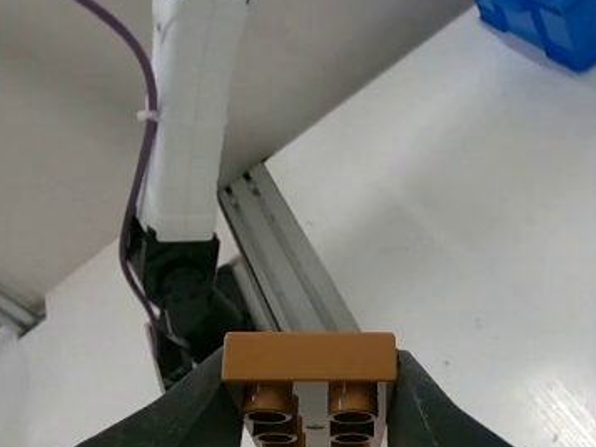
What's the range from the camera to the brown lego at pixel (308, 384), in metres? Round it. Along the camera's viewing axis, the brown lego at pixel (308, 384) is 0.12 metres out.
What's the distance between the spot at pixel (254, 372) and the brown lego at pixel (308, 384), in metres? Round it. Between the spot at pixel (254, 372) and the brown lego at pixel (308, 384), the distance is 0.01 metres.
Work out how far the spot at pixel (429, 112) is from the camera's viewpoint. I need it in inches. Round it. The camera is separated from the spot at pixel (429, 112) by 28 inches.
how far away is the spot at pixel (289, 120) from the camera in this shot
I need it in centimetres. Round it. Measured from the camera, the spot at pixel (289, 120) is 86 centimetres away.
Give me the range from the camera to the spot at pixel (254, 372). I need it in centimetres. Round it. The spot at pixel (254, 372) has a depth from the camera of 12 centimetres.
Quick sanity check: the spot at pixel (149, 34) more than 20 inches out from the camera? Yes.
